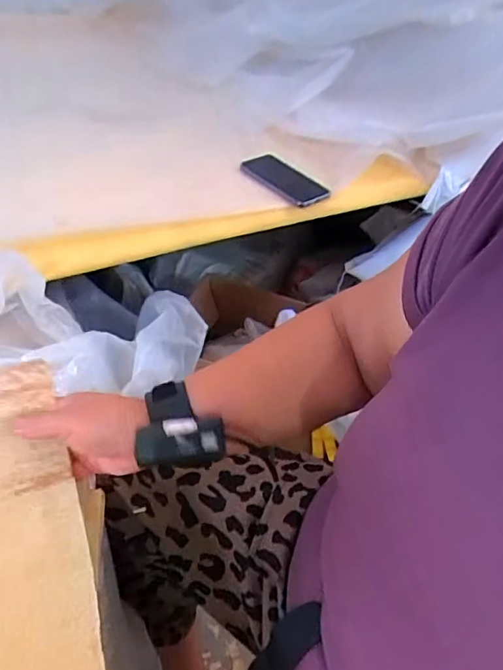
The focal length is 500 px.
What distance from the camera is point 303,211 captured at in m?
0.824

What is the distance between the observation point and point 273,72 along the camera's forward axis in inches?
43.89

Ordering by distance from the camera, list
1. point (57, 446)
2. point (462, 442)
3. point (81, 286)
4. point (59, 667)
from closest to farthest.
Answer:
point (462, 442)
point (59, 667)
point (57, 446)
point (81, 286)

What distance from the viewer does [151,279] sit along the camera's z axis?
1332mm

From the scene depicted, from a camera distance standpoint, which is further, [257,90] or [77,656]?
[257,90]

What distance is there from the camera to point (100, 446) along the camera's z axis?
425 mm

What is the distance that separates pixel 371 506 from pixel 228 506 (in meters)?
0.263

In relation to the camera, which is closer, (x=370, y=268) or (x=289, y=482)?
(x=289, y=482)

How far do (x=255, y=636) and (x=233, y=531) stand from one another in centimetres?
10.1

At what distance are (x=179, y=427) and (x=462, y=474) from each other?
0.205 meters

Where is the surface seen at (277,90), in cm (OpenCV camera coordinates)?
(5.8, -55.4, 112.7)

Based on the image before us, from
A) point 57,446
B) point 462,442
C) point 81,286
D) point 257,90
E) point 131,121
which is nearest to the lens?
point 462,442

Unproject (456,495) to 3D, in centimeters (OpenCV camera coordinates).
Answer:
(11.5, 9.0, 27.9)

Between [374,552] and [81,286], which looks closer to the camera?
[374,552]

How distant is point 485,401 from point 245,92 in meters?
1.035

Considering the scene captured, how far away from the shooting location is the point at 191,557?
21.07 inches

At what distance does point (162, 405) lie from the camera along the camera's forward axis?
423 mm

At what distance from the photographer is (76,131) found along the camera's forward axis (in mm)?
998

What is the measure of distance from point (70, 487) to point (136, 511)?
0.122m

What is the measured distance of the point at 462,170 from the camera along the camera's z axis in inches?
34.76

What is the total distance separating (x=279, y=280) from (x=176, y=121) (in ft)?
1.499

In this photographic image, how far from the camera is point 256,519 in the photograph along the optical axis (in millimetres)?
524

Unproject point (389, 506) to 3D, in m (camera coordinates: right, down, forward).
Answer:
(0.082, 0.102, 0.296)
